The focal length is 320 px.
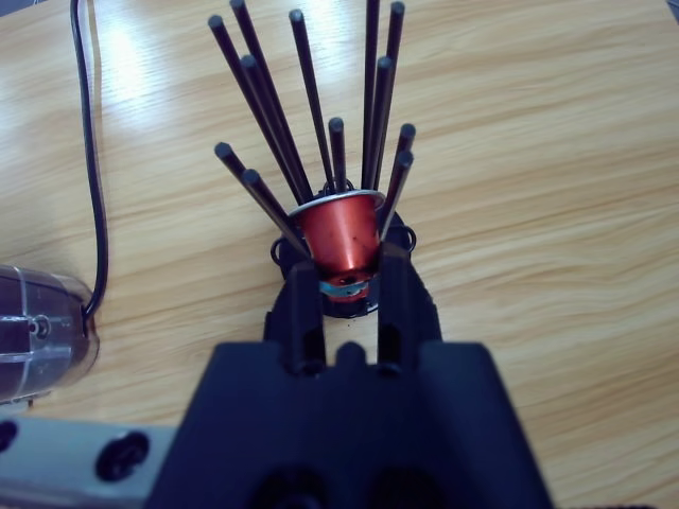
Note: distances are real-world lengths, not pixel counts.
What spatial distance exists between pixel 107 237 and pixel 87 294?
51 mm

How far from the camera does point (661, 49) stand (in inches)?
11.55

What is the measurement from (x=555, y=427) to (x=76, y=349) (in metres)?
0.374

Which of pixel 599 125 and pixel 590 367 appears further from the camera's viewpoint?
pixel 599 125

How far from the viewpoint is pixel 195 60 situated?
0.973 feet

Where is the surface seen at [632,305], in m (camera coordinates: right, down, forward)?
(0.236, 0.030, 0.258)

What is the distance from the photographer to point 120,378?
25.4 centimetres

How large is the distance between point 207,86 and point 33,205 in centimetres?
19.1

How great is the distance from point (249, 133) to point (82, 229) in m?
0.169

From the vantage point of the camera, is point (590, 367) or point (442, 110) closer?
point (590, 367)

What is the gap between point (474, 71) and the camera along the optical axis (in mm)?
291

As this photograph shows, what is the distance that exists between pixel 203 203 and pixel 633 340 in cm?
38.0

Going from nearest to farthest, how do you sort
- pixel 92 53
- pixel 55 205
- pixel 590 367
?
pixel 590 367, pixel 55 205, pixel 92 53

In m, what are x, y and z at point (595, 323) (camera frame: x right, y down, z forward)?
(0.202, 0.045, 0.256)

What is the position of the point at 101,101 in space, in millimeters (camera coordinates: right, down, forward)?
(-233, -159, 292)

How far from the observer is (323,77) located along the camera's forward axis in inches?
11.49

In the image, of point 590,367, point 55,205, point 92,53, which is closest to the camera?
point 590,367

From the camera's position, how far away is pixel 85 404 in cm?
25.0

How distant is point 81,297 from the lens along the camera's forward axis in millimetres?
255

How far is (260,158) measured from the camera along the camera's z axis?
28.1 centimetres

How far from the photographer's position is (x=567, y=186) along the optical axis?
10.77 inches

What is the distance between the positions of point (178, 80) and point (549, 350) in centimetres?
40.5

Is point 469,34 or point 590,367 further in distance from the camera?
point 469,34
